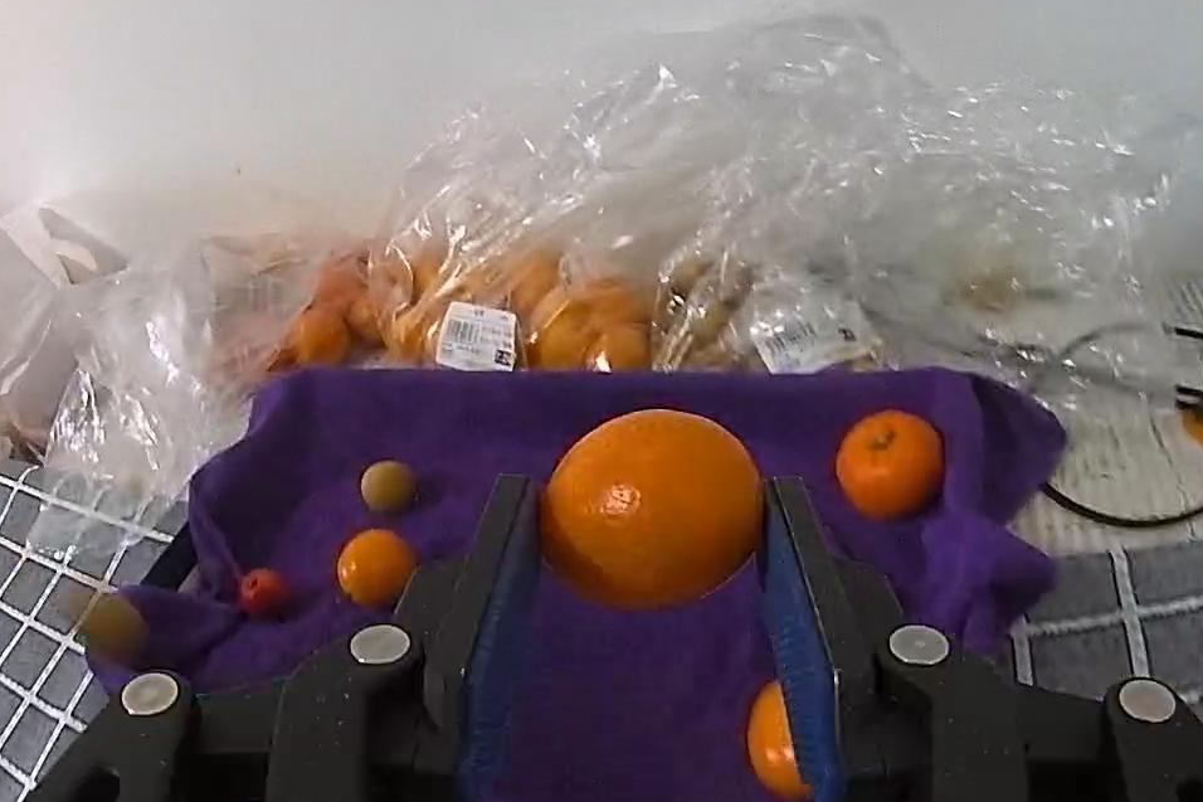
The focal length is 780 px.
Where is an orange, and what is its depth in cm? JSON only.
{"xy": [649, 510], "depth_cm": 10.4}
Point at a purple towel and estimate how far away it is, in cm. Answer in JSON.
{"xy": [629, 788], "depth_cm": 21.0}
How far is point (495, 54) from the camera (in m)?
0.452
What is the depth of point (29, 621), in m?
0.291
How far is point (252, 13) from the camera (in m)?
0.474
